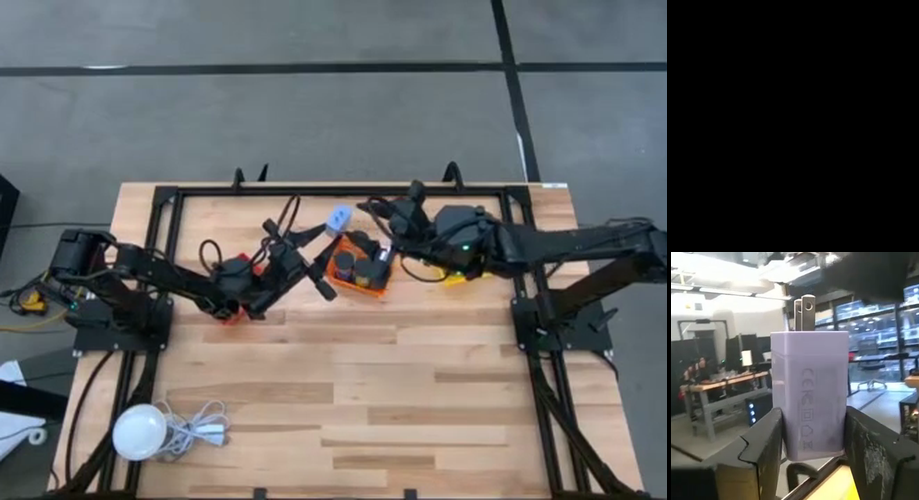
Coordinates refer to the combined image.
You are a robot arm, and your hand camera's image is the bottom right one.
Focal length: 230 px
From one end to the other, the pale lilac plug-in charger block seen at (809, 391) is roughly 53 mm.
